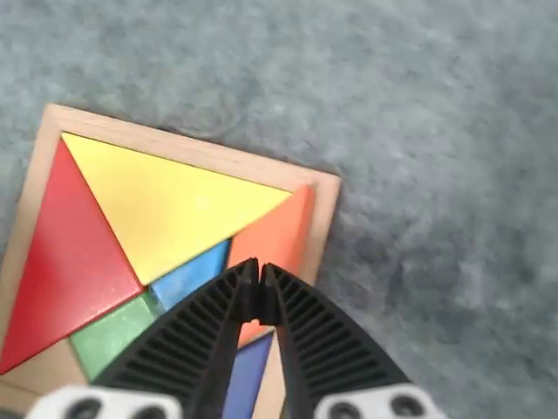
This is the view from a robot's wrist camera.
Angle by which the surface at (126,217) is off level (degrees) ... 1°
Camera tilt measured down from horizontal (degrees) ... 82°
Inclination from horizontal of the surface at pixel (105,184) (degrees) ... 1°
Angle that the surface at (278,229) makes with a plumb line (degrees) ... 85°
